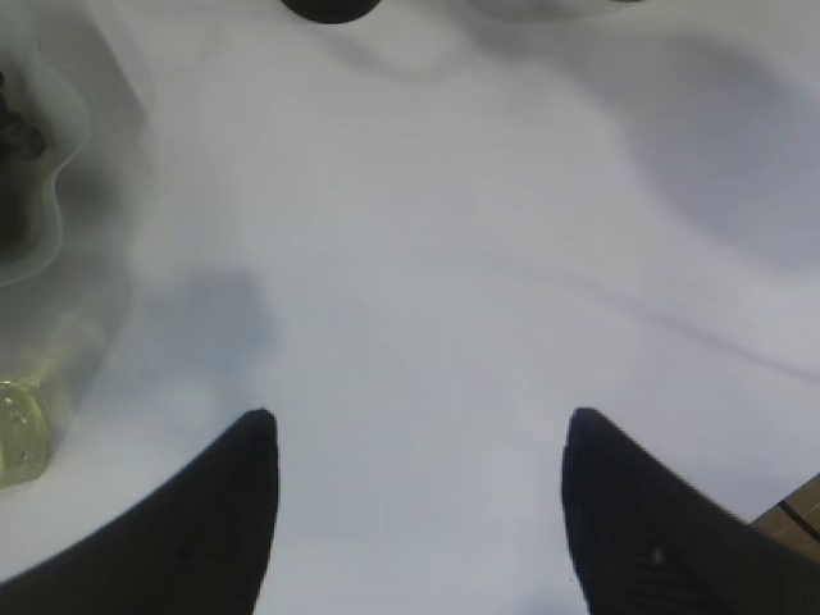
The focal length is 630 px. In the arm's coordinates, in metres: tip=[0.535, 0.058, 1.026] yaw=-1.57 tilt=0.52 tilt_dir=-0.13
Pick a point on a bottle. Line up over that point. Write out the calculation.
Bottle: pixel (19, 442)
Spot straight below the gripper: (380, 403)
Gap right in the picture ≈ -0.187 m
Gap up in the picture ≈ -0.020 m
Picture right, in the arm's axes = (cos(yaw), sin(yaw)) = (cos(-1.57), sin(-1.57)) = (0.001, -1.000)
Picture up, in the arm's axes = (-sin(yaw), cos(yaw)) = (1.000, 0.001)
Move = gap right × picture right + gap up × picture up = -0.187 × (0.001, -1.000) + (-0.020) × (1.000, 0.001) = (-0.020, 0.187) m
New position = tip + move = (0.535, 0.058) + (-0.020, 0.187) = (0.515, 0.245) m
Distance to move = √((-0.020)² + 0.187²) = 0.188 m
Lined up before the move (within 0.02 m)? 0.188 ≥ 0.02, so no
